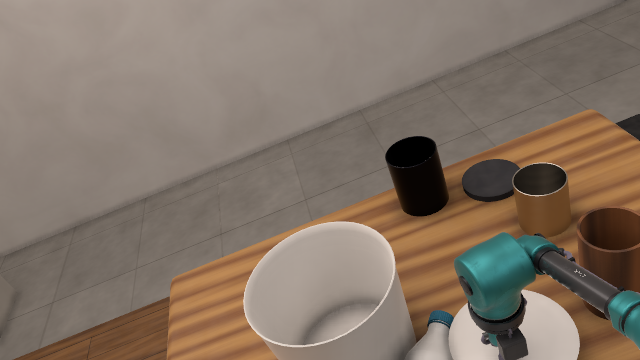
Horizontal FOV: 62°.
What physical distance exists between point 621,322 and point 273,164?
8.305ft

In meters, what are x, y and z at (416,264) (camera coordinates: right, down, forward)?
(0.182, 0.159, 1.013)

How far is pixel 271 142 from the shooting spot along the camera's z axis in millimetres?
3119

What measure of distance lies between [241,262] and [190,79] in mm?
1856

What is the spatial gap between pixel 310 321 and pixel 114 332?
1661 mm

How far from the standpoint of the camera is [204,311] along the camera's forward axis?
1.105 metres

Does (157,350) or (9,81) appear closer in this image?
(157,350)

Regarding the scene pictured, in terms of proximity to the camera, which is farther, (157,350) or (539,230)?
(157,350)

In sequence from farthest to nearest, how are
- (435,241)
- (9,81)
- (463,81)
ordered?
(463,81) → (9,81) → (435,241)

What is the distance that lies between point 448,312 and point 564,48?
245.8 cm

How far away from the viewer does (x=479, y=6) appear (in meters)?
2.918

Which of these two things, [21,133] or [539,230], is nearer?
[539,230]

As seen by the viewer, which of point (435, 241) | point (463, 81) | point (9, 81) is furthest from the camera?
point (463, 81)

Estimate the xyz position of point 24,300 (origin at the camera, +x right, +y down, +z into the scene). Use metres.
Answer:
(-1.511, 0.616, 2.750)

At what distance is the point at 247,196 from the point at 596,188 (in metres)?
2.011

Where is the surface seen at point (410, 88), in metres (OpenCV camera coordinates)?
(0.522, -0.528, 3.106)

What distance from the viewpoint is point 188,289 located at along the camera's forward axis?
3.855ft

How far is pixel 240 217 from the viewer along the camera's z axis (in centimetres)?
268.4

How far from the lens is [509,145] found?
1191 mm

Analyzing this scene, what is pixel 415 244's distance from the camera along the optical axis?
1054mm

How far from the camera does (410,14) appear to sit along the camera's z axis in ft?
9.407

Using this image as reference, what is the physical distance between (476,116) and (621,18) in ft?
3.504

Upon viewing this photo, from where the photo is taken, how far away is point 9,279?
9.695ft
